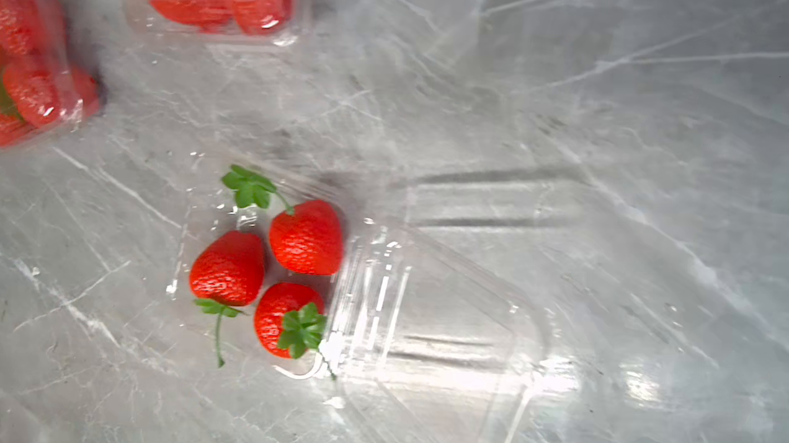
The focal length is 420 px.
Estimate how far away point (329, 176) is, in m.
0.240
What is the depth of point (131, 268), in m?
0.287
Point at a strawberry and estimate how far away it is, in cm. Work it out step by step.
Location: (230, 267)
Edge pixels: (190, 277), (246, 304)
Size in the image = sqrt((246 - 190)^2 + (304 - 277)^2) = 62 px
True size: about 3.3 cm
Distance from the camera = focal length * true size / size in the image = 420 * 3.3 / 62 = 22.4 cm
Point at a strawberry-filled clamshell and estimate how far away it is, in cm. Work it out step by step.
Location: (404, 344)
Edge pixels: (183, 235), (518, 422)
Size in the image = sqrt((518 - 183)^2 + (422 - 235)^2) = 384 px
True size: about 23.5 cm
Distance from the camera = focal length * true size / size in the image = 420 * 23.5 / 384 = 25.7 cm
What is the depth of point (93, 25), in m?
0.264
